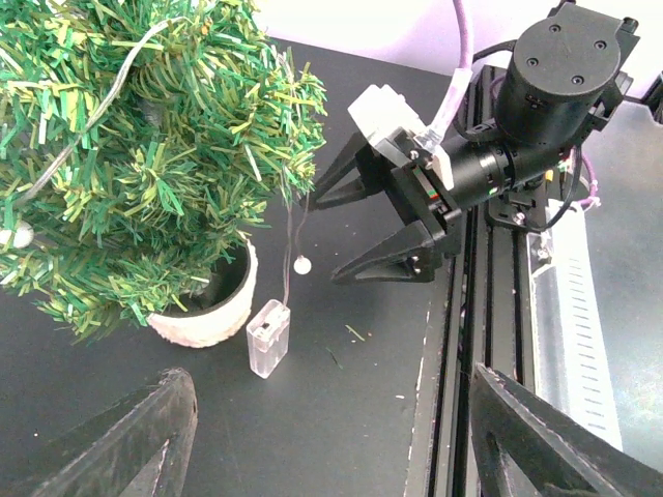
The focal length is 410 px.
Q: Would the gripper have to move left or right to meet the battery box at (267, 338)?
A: left
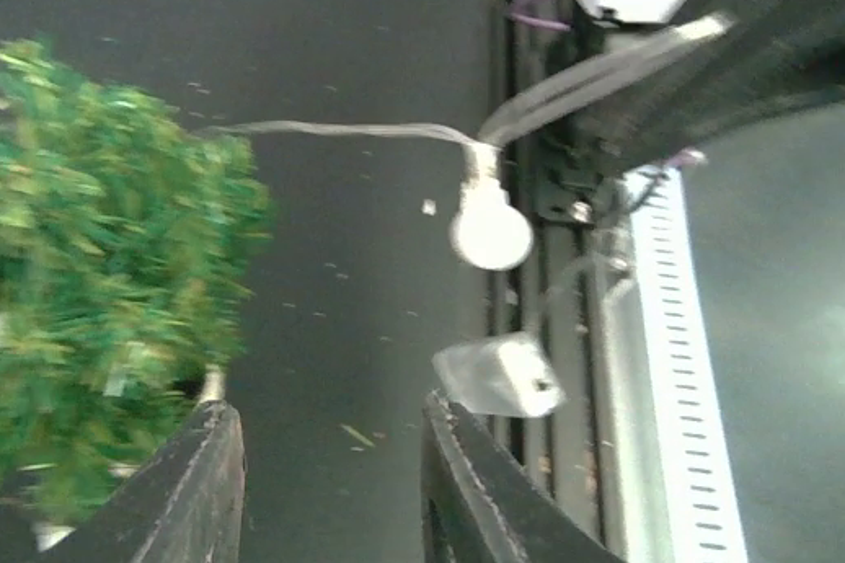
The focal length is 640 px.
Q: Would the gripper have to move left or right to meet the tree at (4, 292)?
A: left
